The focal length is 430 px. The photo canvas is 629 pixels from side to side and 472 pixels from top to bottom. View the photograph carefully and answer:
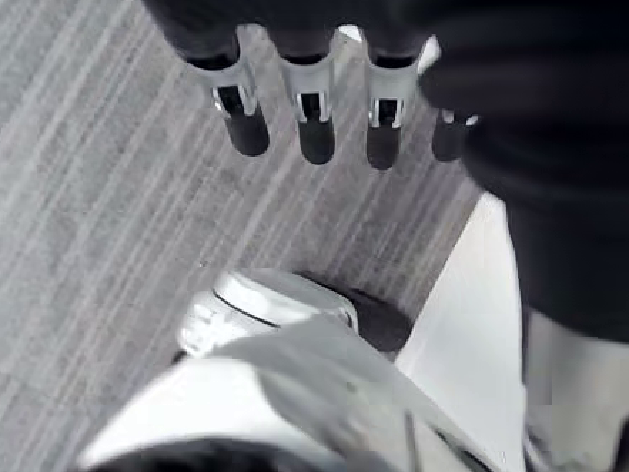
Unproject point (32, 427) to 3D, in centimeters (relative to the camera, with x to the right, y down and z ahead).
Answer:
(-36.3, 24.9, 64.7)

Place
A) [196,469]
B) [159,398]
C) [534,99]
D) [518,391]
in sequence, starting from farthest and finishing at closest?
1. [518,391]
2. [159,398]
3. [196,469]
4. [534,99]

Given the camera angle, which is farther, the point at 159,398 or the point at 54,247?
the point at 54,247

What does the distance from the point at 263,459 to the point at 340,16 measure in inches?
4.31

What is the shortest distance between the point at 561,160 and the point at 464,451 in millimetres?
92

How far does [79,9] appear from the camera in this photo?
64.6 cm

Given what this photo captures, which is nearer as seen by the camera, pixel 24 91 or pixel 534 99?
pixel 534 99

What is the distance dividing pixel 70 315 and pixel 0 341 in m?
0.10

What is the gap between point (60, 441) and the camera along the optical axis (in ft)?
2.11

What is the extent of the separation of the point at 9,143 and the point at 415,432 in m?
0.71

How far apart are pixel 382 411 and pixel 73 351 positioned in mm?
610

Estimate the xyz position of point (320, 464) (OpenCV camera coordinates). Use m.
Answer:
(0.002, 0.061, 0.120)

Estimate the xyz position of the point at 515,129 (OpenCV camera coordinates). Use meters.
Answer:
(0.030, -0.016, 0.060)

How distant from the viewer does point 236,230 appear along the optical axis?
2.026ft

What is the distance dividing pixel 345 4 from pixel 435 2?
2.4cm

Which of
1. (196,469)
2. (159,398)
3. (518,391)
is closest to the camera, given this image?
(196,469)

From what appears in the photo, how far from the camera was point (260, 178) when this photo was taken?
2.016 feet

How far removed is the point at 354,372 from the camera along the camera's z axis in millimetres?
156

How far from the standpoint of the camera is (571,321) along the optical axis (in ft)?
0.22

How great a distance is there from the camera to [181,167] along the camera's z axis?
627mm

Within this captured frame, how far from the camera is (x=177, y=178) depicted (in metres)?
0.63

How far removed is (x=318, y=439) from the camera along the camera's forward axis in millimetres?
125
